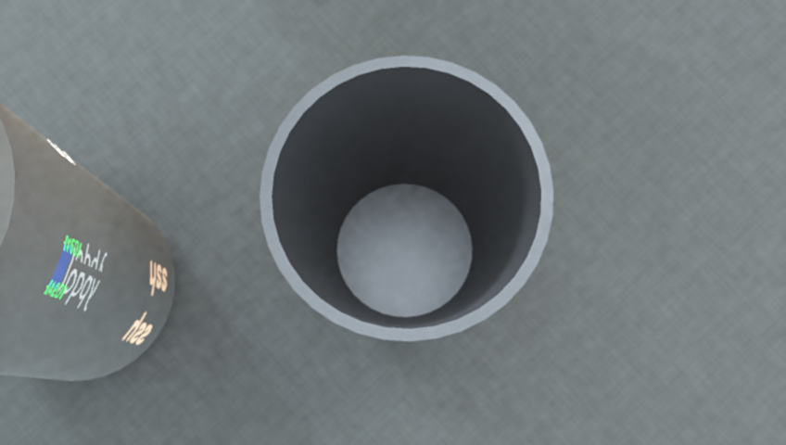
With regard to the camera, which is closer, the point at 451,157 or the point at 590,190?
the point at 451,157

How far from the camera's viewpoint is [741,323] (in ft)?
0.97

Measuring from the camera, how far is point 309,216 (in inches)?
10.23

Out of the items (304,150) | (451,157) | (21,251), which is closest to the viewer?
(21,251)

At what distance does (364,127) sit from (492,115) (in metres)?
0.04

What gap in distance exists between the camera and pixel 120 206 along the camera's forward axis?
250mm

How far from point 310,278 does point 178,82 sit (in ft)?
0.39

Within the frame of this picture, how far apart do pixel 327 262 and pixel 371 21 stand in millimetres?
95

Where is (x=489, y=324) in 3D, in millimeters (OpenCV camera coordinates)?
(32, 34, 297)

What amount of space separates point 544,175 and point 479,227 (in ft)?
0.21

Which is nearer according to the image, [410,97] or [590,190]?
[410,97]

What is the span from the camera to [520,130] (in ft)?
0.74

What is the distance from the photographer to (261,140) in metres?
0.31

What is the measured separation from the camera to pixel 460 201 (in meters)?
0.29

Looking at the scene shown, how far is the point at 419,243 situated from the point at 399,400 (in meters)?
0.05

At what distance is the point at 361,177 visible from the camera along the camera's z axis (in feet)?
0.94

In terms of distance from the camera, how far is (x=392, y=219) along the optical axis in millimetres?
301

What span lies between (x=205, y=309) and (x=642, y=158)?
158mm

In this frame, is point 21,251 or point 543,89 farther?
point 543,89

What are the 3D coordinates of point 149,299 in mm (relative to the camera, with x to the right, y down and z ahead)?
(-73, 23, 269)

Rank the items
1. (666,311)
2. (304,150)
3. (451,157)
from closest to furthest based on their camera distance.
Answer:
(304,150) < (451,157) < (666,311)

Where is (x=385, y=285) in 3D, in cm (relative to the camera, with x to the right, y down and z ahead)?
(-0.3, 2.1, 29.6)

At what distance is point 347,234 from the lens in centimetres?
30.0
